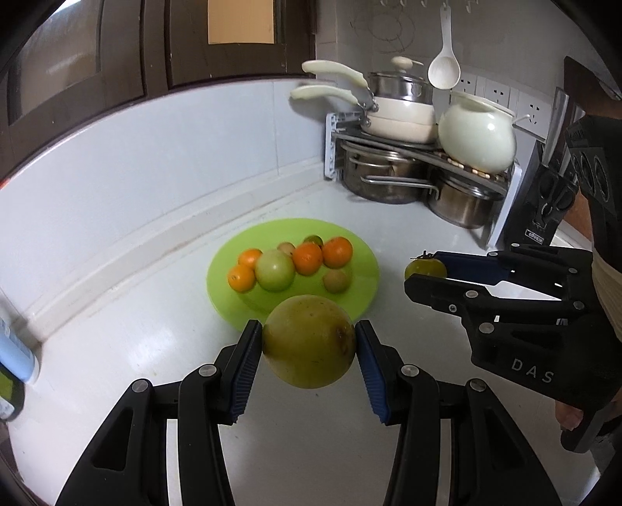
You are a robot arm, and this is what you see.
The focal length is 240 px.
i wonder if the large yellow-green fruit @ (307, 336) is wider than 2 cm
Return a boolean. True
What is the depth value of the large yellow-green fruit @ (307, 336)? 9.6 cm, roughly.
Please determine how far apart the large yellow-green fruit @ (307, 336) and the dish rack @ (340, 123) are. About 50.4 cm, straight-line.
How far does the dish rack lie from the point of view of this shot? The dish rack sits about 46.1 cm away.
